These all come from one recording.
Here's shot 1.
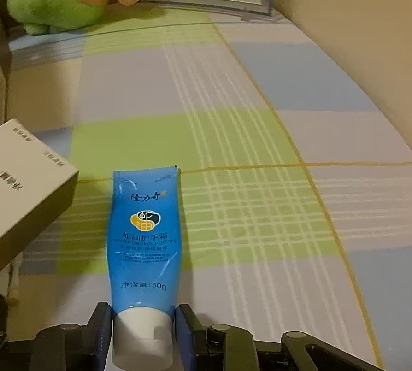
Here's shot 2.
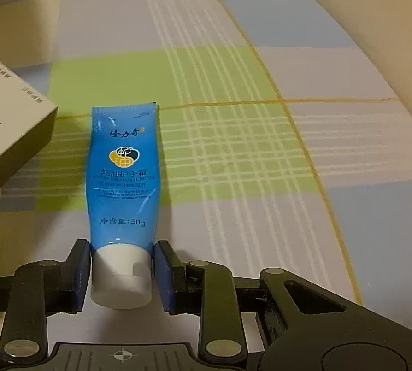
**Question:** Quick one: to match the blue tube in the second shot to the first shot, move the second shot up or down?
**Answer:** Down

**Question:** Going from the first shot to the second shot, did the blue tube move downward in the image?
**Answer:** No

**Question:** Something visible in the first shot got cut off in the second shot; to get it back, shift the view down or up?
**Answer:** Up

